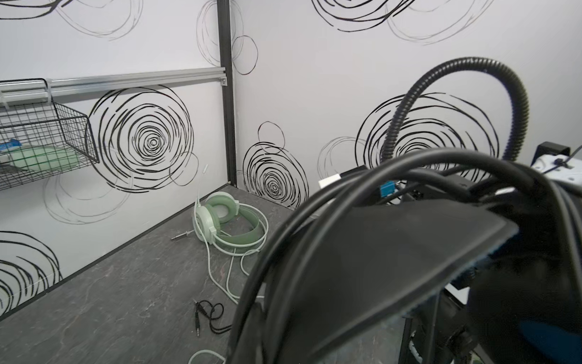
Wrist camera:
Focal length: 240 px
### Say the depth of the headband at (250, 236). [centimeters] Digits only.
66.2

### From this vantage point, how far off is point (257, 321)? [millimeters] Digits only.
79

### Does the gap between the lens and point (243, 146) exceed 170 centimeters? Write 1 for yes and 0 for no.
0

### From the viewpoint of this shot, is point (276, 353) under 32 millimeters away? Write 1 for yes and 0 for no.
0

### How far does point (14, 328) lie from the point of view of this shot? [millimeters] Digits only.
443

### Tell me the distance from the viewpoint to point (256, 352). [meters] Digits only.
0.069

